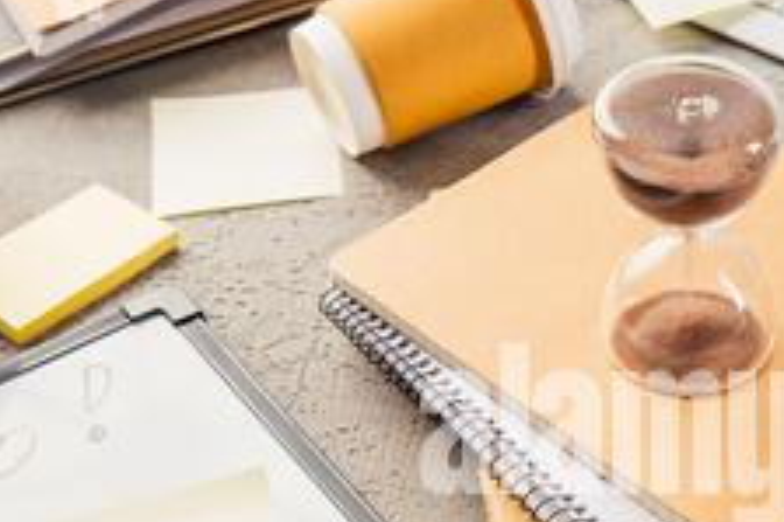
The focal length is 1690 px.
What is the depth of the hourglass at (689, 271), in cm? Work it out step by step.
Edge pixels: (681, 55), (700, 395)
Physical size: about 15.1 cm
Apparent size = sqrt((700 - 681)^2 + (395 - 55)^2) = 341 px
Distance = focal length * physical size / apparent size = 1690 * 15.1 / 341 = 74.8 cm
